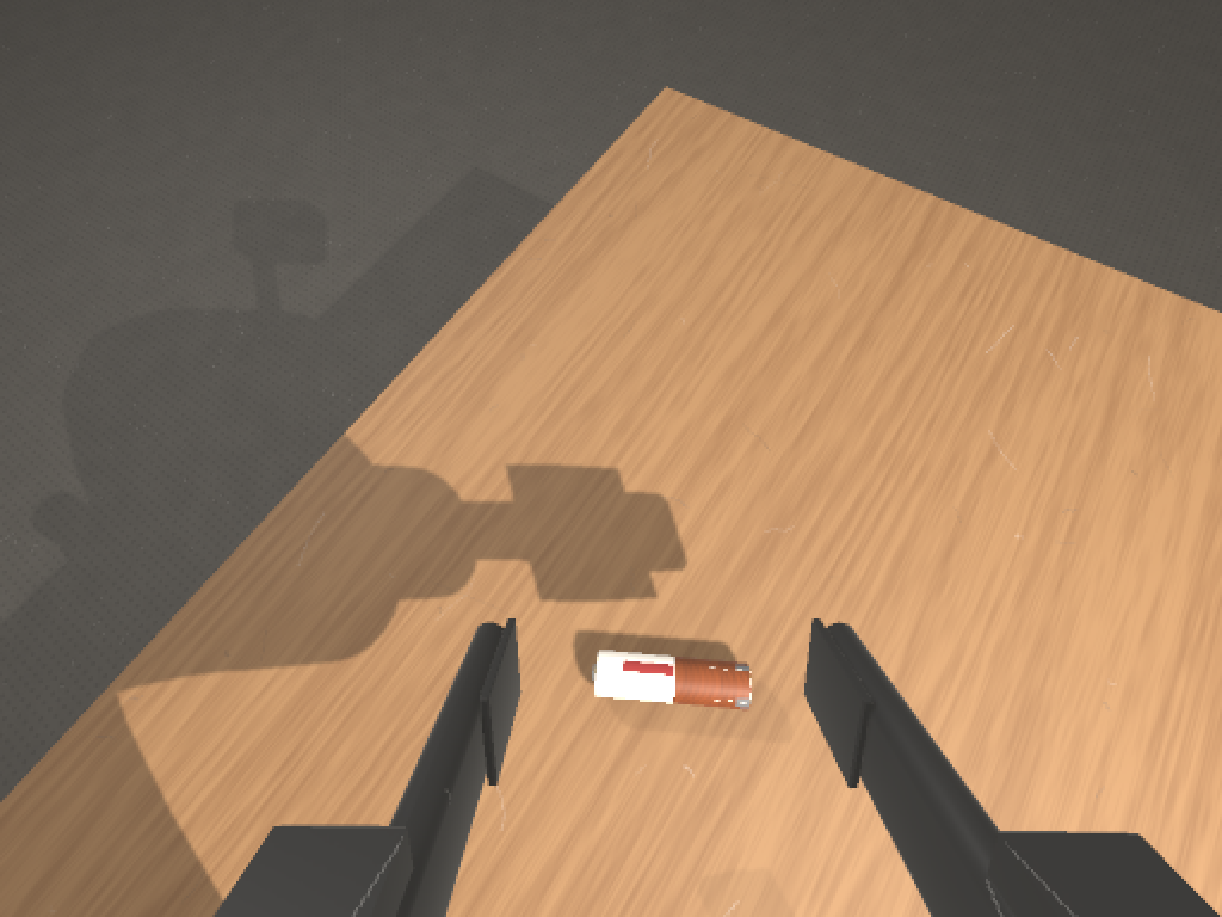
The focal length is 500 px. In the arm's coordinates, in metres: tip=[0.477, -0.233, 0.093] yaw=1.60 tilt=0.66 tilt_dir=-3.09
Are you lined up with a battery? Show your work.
Battery: pixel (671, 679)
Going straight down, the gripper lands at: (653, 655)
Offset right in the image ≈ 0.005 m
Offset up in the image ≈ -0.007 m
Image right, in the arm's axes = (cos(yaw), sin(yaw)) = (cos(1.60), sin(1.60)) = (-0.029, 1.000)
Image up, in the arm's axes = (-sin(yaw), cos(yaw)) = (-1.000, -0.029)
Move = offset right × image right + offset up × image up = 0.005 × (-0.029, 1.000) + (-0.007) × (-1.000, -0.029) = (0.007, 0.005) m
New position = tip + move = (0.477, -0.233) + (0.007, 0.005) = (0.484, -0.228) m
Distance to move = √(0.007² + 0.005²) = 0.009 m
Lined up (within 0.02 m)? 0.009 < 0.02, so yes
